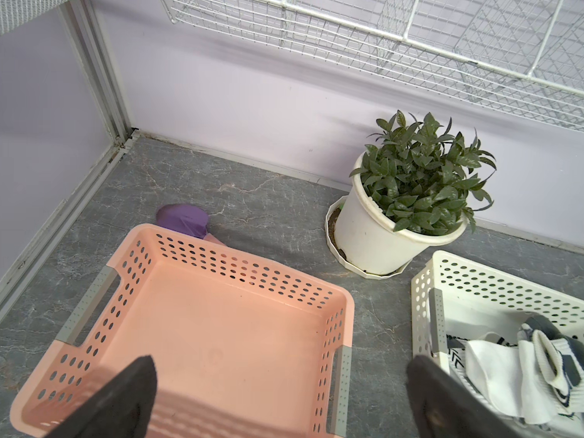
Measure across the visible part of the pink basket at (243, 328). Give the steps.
True size ~ 30.1 cm
Opposite edges: (65, 325), (348, 381)
Size in the image = sqrt((348 - 65)**2 + (381 - 325)**2) = 288 px
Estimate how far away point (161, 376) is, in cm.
32.2
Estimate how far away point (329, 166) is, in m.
0.563
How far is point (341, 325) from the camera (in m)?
0.321
